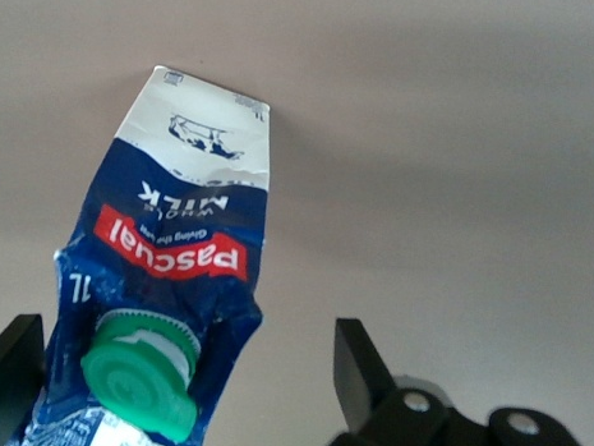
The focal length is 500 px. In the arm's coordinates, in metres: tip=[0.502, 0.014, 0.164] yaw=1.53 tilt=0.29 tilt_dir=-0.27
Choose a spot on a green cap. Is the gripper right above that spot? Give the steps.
Green cap: at (141, 380)
Going straight down, the gripper lands at: (194, 330)
Offset right in the image ≈ -0.010 m
Offset up in the image ≈ 0.013 m (as if seen from straight overhead; perspective puts the point's pixel below the landing spot)
Image right, in the arm's axes = (cos(yaw), sin(yaw)) = (cos(1.53), sin(1.53)) = (0.041, 0.999)
Image up, in the arm's axes = (-sin(yaw), cos(yaw)) = (-0.999, 0.041)
Move = offset right * image right + offset up * image up = -0.010 * (0.041, 0.999) + 0.013 * (-0.999, 0.041) = (-0.013, -0.009) m
Goal = tip + move = (0.502, 0.014) + (-0.013, -0.009) = (0.489, 0.005) m
Length of the move = sqrt((-0.013)^2 + (-0.009)^2) = 0.016 m
Lined up (within 0.02 m)? 0.016 < 0.02, so yes
